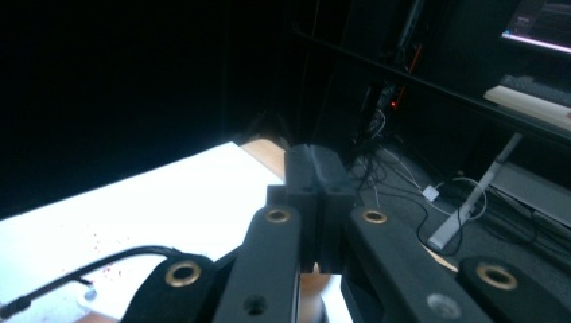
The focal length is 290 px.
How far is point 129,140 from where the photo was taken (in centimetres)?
116.7

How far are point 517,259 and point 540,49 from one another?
99.1cm

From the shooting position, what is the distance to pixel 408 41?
1.70 m

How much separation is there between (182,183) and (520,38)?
1.64 metres

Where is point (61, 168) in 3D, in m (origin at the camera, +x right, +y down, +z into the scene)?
(-0.795, 0.027, 1.032)

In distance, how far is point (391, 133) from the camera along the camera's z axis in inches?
80.76

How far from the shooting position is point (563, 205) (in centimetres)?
130.6

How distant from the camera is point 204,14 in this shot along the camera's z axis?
44.00 inches

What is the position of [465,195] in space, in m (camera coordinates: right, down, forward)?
(1.022, 0.197, 1.650)

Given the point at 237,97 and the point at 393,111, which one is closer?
the point at 237,97

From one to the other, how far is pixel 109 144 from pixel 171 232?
34.20 inches

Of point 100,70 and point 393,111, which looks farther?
point 393,111

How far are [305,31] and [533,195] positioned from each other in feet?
4.37

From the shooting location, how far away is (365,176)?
1.75 m

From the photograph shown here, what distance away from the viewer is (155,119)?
1.20m

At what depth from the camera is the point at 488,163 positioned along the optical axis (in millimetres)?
1465

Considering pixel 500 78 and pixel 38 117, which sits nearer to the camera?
pixel 38 117

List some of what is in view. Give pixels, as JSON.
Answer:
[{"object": "cap", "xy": [310, 298]}]
